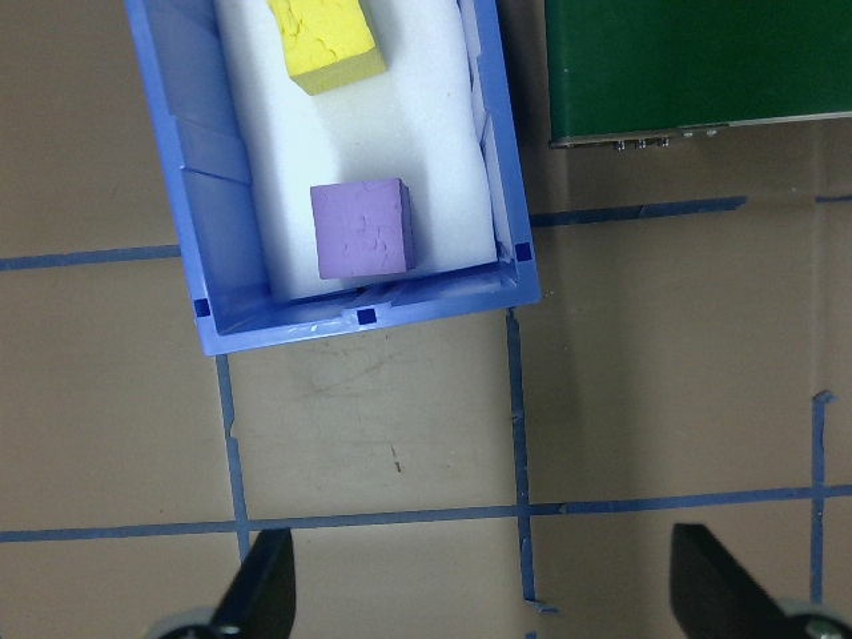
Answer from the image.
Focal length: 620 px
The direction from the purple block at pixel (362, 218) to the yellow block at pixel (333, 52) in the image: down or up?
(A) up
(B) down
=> (A)
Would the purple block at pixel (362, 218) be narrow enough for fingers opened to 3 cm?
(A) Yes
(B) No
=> (B)
